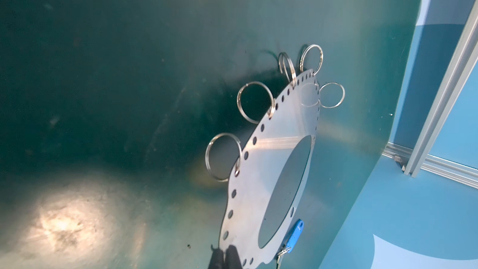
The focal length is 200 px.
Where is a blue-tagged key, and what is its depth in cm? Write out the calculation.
Position in the image: (294, 233)
Endpoints: (276, 265), (302, 221)
Apparent size = sqrt((302 - 276)^2 + (265 - 221)^2) = 51 px
Actual size: about 7.2 cm
Distance = focal length * actual size / apparent size = 200 * 7.2 / 51 = 28.2 cm
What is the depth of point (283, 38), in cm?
13.8
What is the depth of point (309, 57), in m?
0.168
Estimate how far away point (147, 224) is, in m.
0.115
